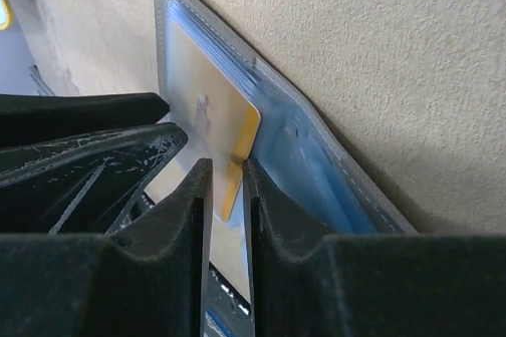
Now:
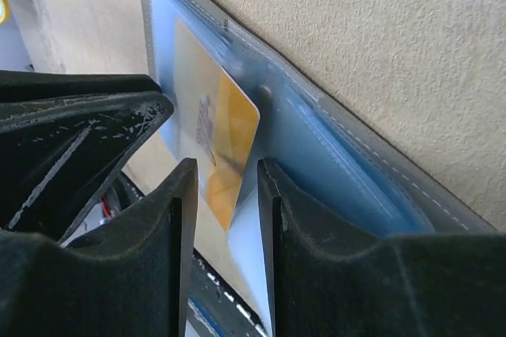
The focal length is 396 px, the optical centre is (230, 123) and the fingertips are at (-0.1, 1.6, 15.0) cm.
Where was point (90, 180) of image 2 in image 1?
[105, 211]
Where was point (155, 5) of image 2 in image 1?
[171, 28]
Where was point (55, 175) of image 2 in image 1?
[71, 213]
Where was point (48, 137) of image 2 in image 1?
[63, 177]
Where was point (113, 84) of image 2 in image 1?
[124, 109]
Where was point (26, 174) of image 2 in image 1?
[42, 212]
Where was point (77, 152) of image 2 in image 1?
[92, 189]
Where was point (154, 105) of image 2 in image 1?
[168, 138]
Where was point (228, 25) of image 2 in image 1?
[256, 63]
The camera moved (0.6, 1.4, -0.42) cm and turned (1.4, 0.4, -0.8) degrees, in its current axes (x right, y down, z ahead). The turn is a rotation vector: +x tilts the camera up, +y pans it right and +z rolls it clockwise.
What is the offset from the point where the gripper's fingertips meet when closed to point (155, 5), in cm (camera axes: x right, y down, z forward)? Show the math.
Match in image 1: (171, 28)
Lens distortion: small
Corrected for the turn = (171, 28) rotated by (-1.4, -0.4, 0.8) degrees = (170, 37)
Parallax in y = 37 - 5 = 32 px
Pixels from centre = 37 - 123 = -86 px
Depth = (focal length * move down - pixels from centre * move ahead) / parallax = (396 * 1.4 - (-86) * (-0.42)) / 32 = (554.4 - 36.12) / 32 = 518.28 / 32 = 16.2 cm
Right of the camera = (x - centre x) * depth / focal length = (155 - 230) * 16.2 / 396 = -3.1 cm
Down from the camera = (y - centre y) * depth / focal length = (5 - 123) * 16.2 / 396 = -4.8 cm
From the fingertips = (right, down, depth) - fingertips = (-3.1, -4.8, 16.2) - (-0.1, 1.6, 15.0) = (-3.0, -6.4, 1.2) cm
If I closed now, would that point be between the fingertips? no
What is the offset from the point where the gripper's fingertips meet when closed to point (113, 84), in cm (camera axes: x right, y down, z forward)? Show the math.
Match in image 1: (124, 109)
Lens distortion: small
Corrected for the turn = (124, 109) rotated by (-1.4, -0.4, 0.8) degrees = (121, 117)
Parallax in y = 117 - 84 = 33 px
Pixels from centre = 117 - 123 = -6 px
Depth = (focal length * move down - pixels from centre * move ahead) / parallax = (396 * 1.4 - (-6) * (-0.42)) / 33 = (554.4 - 2.52) / 33 = 551.88 / 33 = 16.7 cm
Right of the camera = (x - centre x) * depth / focal length = (113 - 230) * 16.7 / 396 = -4.9 cm
Down from the camera = (y - centre y) * depth / focal length = (84 - 123) * 16.7 / 396 = -1.6 cm
From the fingertips = (right, down, depth) - fingertips = (-4.9, -1.6, 16.7) - (-0.1, 1.6, 15.0) = (-4.8, -3.2, 1.7) cm
If I closed now, would that point be between the fingertips? no
